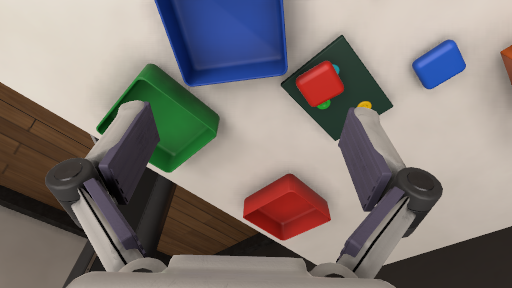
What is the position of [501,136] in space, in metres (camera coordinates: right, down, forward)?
(0.404, -0.012, 0.432)

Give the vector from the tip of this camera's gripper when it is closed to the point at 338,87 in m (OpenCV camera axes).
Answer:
(0.112, -0.064, 0.210)

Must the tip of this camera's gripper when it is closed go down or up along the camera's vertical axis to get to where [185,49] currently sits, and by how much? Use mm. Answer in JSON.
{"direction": "up", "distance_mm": 111}

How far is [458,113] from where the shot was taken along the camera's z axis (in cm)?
40.4

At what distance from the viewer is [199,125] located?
426 millimetres

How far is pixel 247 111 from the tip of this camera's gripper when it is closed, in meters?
0.277

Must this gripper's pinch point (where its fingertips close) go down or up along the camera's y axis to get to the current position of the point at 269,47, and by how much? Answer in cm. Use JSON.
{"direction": "up", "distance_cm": 11.4}

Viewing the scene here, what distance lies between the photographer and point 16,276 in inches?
65.88

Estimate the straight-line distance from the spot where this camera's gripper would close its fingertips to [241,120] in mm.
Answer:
287

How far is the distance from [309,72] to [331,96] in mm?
46

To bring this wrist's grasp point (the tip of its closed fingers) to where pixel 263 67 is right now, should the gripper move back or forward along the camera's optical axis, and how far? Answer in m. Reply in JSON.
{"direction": "forward", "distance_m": 0.202}

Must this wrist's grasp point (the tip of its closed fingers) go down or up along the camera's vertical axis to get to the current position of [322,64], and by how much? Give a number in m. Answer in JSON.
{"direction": "up", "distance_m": 0.090}

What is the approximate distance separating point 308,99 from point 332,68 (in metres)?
0.051

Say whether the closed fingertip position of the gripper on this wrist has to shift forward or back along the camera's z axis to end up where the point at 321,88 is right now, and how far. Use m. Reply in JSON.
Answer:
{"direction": "forward", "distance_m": 0.211}

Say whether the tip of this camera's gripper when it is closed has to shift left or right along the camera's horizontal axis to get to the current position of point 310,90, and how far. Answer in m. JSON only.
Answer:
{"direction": "right", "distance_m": 0.076}

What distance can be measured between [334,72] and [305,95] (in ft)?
0.153

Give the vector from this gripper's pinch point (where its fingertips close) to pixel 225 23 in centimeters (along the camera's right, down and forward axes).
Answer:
(-3.4, -13.6, 18.5)

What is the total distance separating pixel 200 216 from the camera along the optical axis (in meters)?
1.992

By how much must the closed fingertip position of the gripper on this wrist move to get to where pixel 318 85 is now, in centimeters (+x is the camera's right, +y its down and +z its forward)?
(8.5, -6.6, 20.8)

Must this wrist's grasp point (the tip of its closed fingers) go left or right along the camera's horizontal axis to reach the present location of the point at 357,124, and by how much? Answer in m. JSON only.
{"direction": "right", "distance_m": 0.049}
